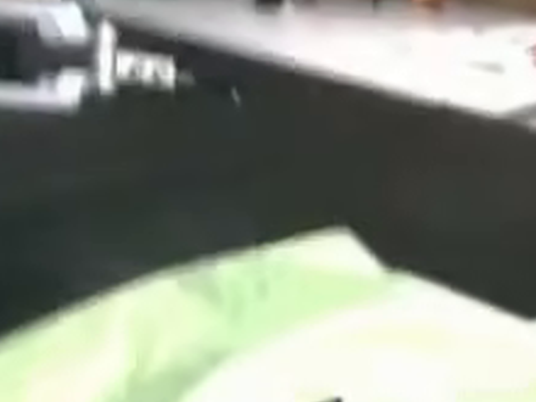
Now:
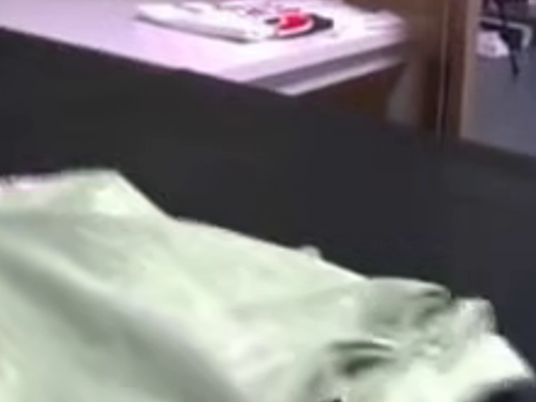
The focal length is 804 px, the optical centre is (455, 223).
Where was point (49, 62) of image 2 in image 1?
[322, 96]
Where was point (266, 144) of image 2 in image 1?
[519, 185]
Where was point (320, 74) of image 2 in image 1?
out of view
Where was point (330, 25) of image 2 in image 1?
out of view
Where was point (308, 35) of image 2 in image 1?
out of view
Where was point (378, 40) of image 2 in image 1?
out of view
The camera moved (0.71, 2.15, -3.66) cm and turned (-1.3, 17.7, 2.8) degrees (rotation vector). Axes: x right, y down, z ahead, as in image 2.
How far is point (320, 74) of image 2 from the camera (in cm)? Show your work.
Match in image 1: out of view, so can't triangulate
Depth ≈ 107.3 cm
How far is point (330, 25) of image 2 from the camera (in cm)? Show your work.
Match in image 1: out of view, so can't triangulate
Depth ≈ 112.2 cm
